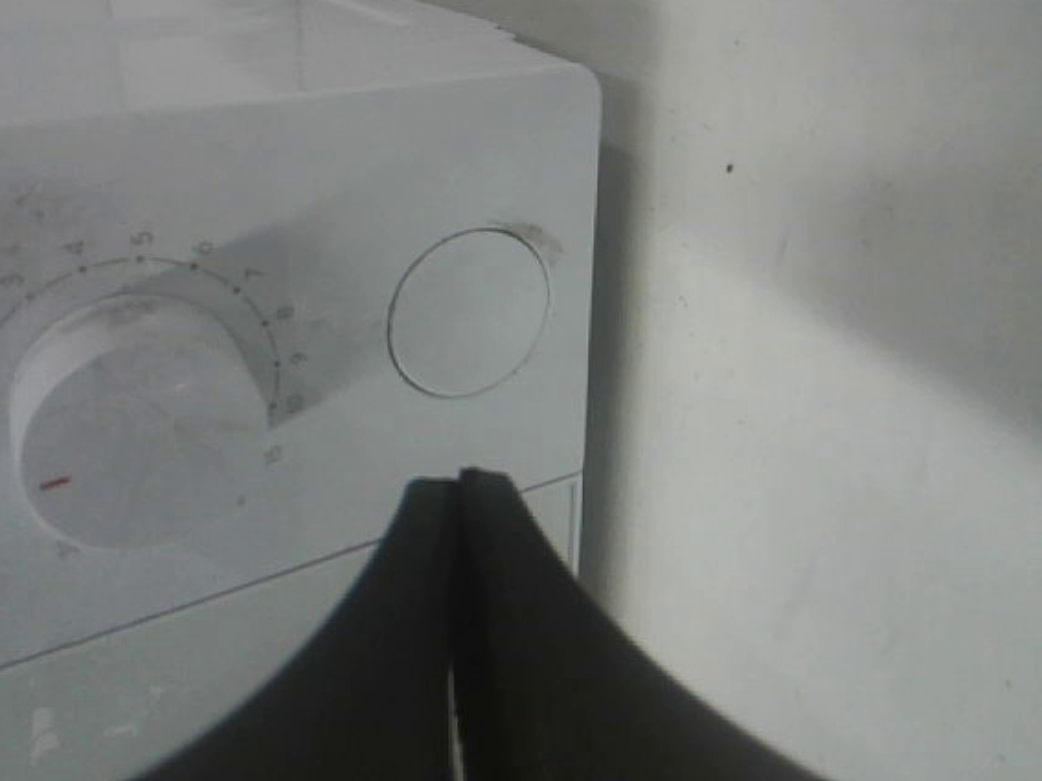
the round button real width	1.4 inches.
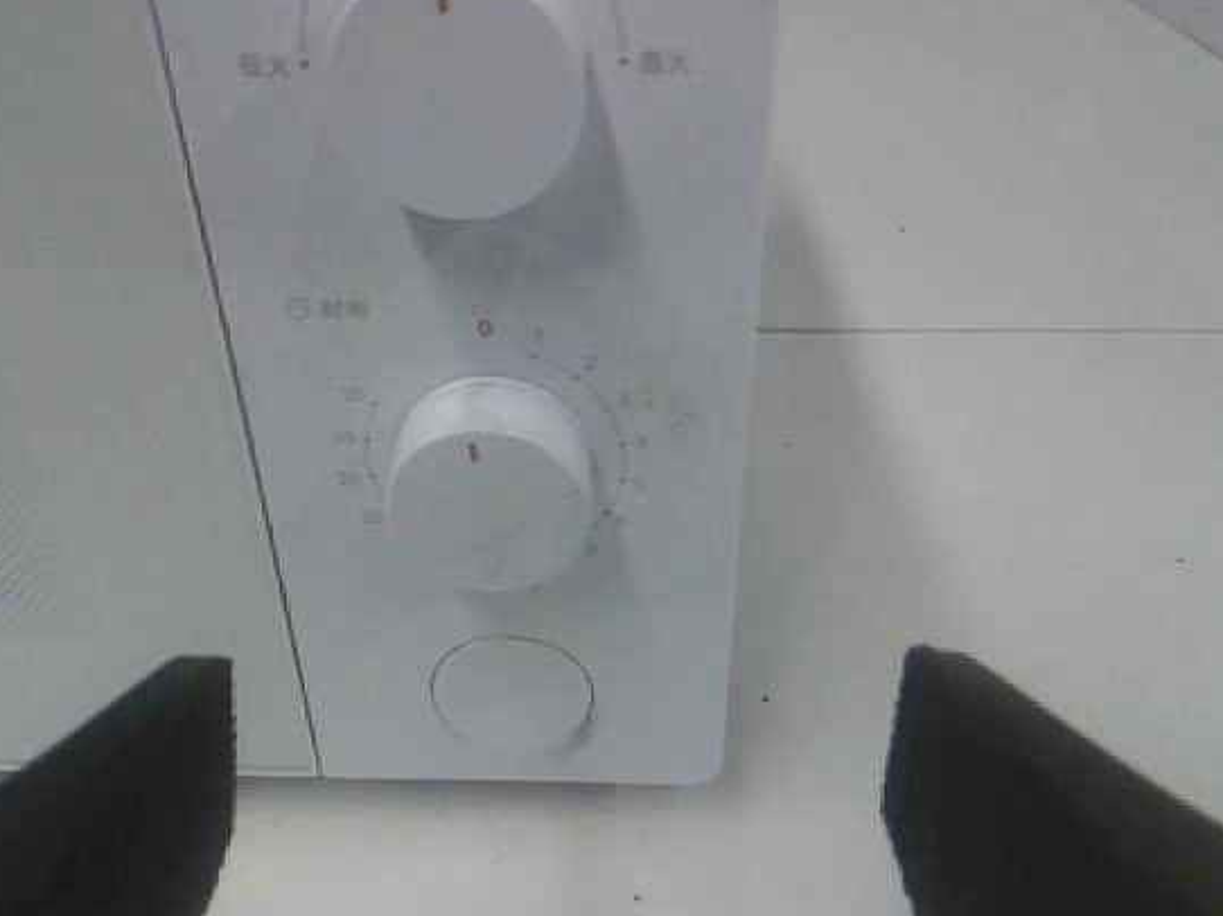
the timer knob real width	1.4 inches.
